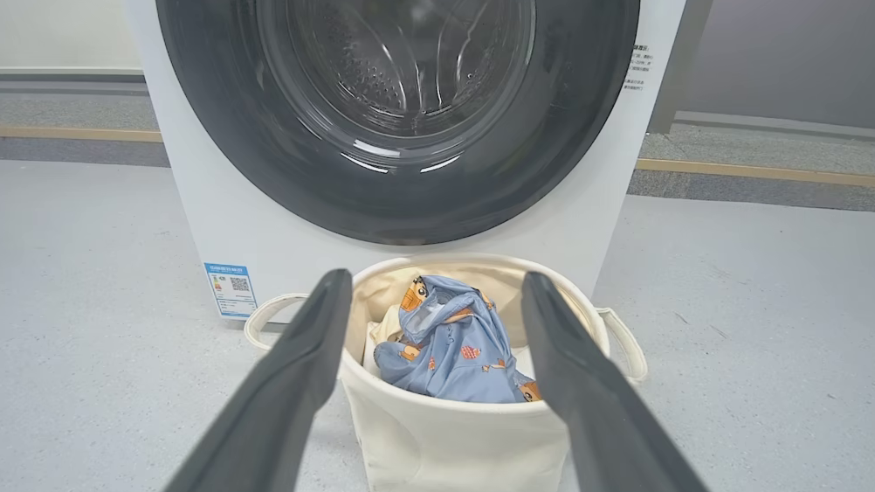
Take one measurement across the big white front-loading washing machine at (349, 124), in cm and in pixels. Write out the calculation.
Real size ~ 59.8 cm
Opposite edges: (160, 124), (647, 124)
Size in pixels = 647 - 160 = 487 px
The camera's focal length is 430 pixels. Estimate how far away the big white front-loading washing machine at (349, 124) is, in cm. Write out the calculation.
Distance = focal length * real size / size in pixels = 430 * 59.8 / 487 = 52.8 cm
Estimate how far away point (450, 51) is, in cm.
49.3
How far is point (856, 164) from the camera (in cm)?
127.5
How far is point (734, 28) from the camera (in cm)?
131.1
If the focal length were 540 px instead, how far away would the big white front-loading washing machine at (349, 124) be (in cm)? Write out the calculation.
Distance = focal length * real size / size in pixels = 540 * 59.8 / 487 = 66.3 cm
